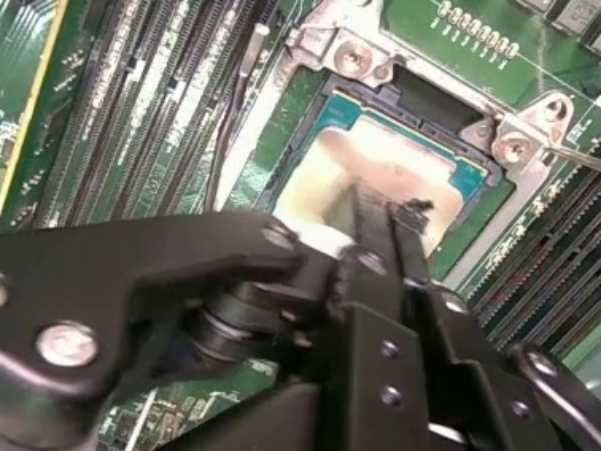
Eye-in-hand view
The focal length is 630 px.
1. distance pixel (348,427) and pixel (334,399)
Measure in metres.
0.01
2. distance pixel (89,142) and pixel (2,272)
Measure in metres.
0.09
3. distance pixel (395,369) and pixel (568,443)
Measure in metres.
0.04
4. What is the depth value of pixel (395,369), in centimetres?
9
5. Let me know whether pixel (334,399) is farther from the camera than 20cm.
No
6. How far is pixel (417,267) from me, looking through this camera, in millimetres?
135
